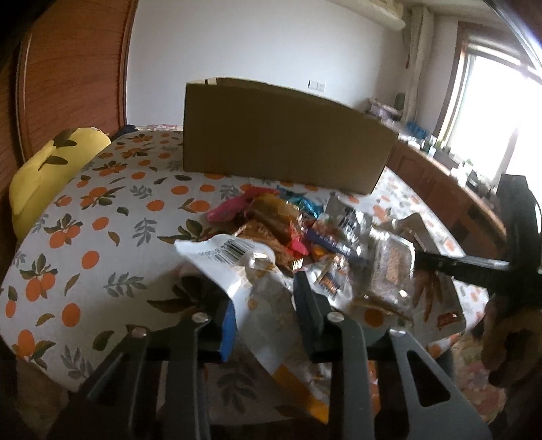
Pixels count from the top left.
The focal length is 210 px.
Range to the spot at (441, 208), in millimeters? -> 1056 millimeters
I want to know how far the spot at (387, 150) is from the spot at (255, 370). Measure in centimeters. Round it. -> 33 centimeters
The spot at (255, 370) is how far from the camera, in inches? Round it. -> 4 inches
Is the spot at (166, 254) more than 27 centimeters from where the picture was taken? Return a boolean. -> false
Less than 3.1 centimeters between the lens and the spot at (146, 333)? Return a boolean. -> false
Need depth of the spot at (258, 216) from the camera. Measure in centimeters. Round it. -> 18 centimeters
